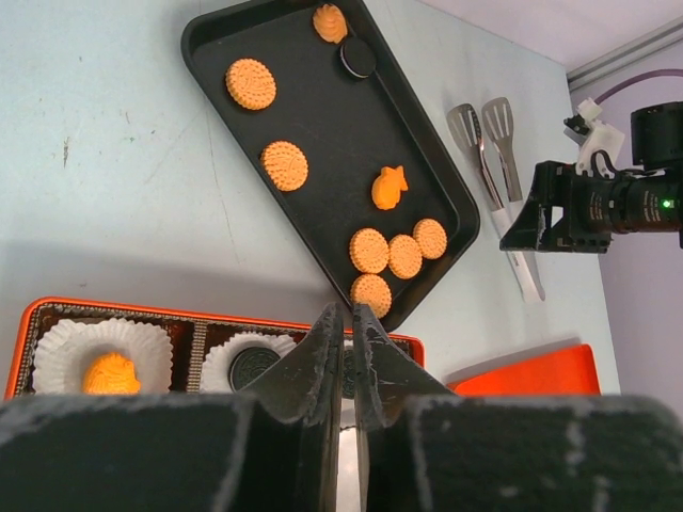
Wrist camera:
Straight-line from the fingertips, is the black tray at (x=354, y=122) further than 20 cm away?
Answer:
yep
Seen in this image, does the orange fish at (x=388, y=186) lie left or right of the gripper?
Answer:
right
